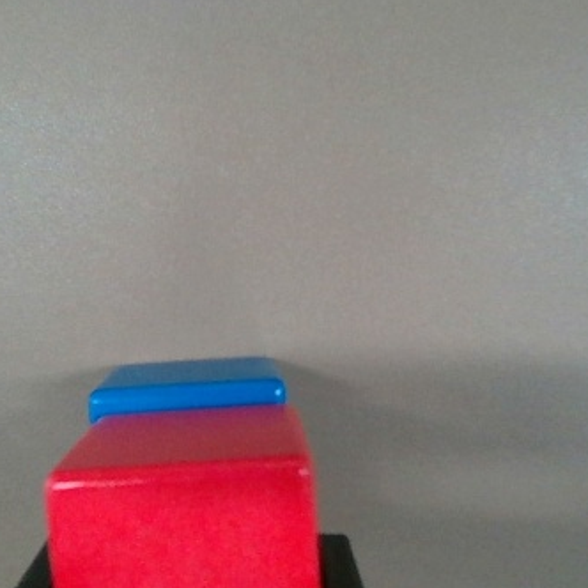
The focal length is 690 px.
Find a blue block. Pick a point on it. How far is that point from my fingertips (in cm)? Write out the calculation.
Where the fingertips would meet: pixel (205, 571), depth ≈ 16.4 cm
Blue block: pixel (181, 385), depth ≈ 17.6 cm
Forward = object depth - fingertip depth = 17.6 - 16.4 = 1.2 cm
Right of the fingertips ≈ -0.7 cm
Down from the fingertips ≈ -4.3 cm
Total distance = √(forward² + right² + down²) = √(1.2² + (-0.7)² + (-4.3)²) = 4.5 cm
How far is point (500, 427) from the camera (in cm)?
22.5
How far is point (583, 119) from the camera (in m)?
0.22
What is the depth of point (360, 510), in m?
0.23
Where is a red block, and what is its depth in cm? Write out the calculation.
Position in the image: (185, 562)
Opposite edges: (53, 574), (318, 556)
Span in the image = √((318 - 53)² + (574 - 556)²) = 266 px
Physical span ≈ 4.9 cm
Depth = focal length · physical span / span in the image = 690 · 4.9 / 266 = 12.7 cm
